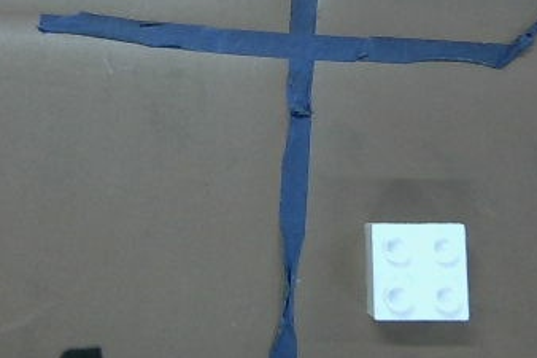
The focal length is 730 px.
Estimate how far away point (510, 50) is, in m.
0.282
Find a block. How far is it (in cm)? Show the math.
Position in the image: (417, 263)
Edge pixels: (367, 272), (466, 272)
Apparent span = 466 − 367 = 99 px
Physical span ≈ 3.3 cm
Distance from the camera = focal length × physical span / apparent span = 730 × 3.3 / 99 = 24.3 cm
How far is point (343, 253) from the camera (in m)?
0.272
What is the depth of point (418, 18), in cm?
28.7
